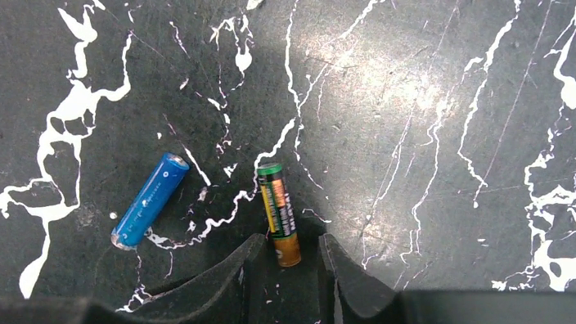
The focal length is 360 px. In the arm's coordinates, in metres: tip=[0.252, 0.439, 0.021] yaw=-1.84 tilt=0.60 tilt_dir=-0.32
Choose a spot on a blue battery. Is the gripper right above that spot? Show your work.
Blue battery: at (164, 180)
Where the gripper would land: (289, 241)
Error right in the image: about -0.046 m
Error up in the image: about 0.029 m
Image right, in the arm's axes = (cos(yaw), sin(yaw)) = (cos(-1.84), sin(-1.84)) = (-0.266, -0.964)
Image up, in the arm's axes = (-sin(yaw), cos(yaw)) = (0.964, -0.266)
Move = error right * image right + error up * image up = -0.046 * (-0.266, -0.964) + 0.029 * (0.964, -0.266) = (0.040, 0.037) m
New position = tip + move = (0.252, 0.439) + (0.040, 0.037) = (0.292, 0.476) m
Distance to move = sqrt(0.040^2 + 0.037^2) = 0.054 m
Lined up (within 0.02 m)? 0.054 >= 0.02, so no
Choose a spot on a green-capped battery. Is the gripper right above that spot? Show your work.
Green-capped battery: at (275, 194)
Where the gripper would land: (289, 241)
Error right in the image: about -0.005 m
Error up in the image: about 0.022 m
Image right, in the arm's axes = (cos(yaw), sin(yaw)) = (cos(-1.84), sin(-1.84)) = (-0.266, -0.964)
Image up, in the arm's axes = (-sin(yaw), cos(yaw)) = (0.964, -0.266)
Move = error right * image right + error up * image up = -0.005 * (-0.266, -0.964) + 0.022 * (0.964, -0.266) = (0.023, -0.001) m
New position = tip + move = (0.252, 0.439) + (0.023, -0.001) = (0.275, 0.438) m
Distance to move = sqrt(0.023^2 + (-0.001)^2) = 0.023 m
Lined up (within 0.02 m)? 0.023 >= 0.02, so no
